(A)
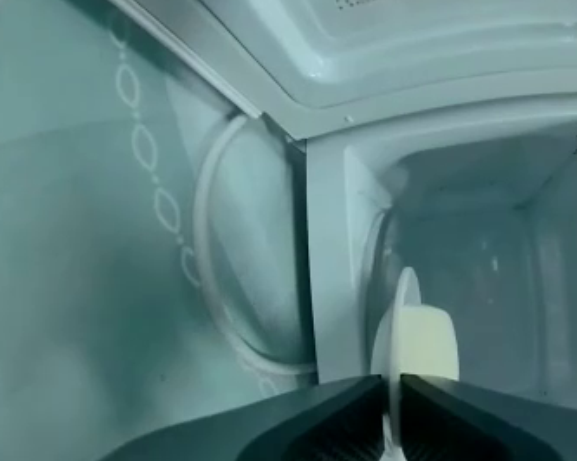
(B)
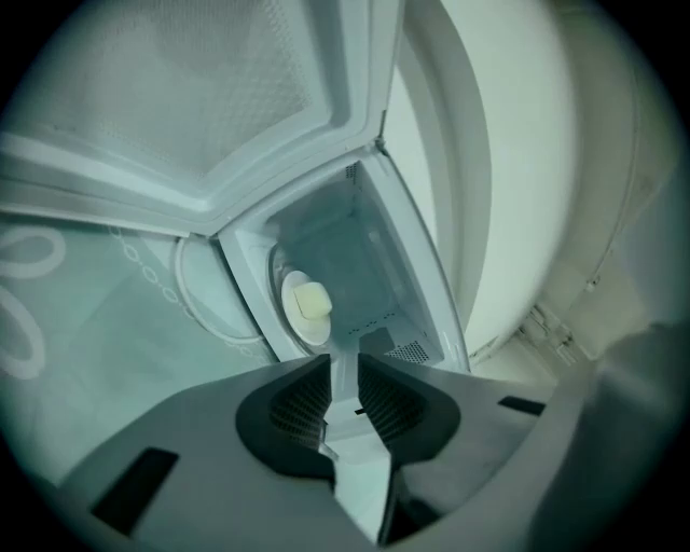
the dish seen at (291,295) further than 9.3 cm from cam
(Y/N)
Y.
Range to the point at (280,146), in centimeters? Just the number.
11.6
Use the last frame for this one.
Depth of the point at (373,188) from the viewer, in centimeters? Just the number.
17.5
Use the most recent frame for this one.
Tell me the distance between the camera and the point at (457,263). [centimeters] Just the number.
86.1
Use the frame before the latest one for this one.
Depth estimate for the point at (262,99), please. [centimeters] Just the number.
14.2
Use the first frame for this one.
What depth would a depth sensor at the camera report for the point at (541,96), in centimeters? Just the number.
9.1
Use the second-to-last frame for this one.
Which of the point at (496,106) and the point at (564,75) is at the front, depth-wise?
point at (564,75)
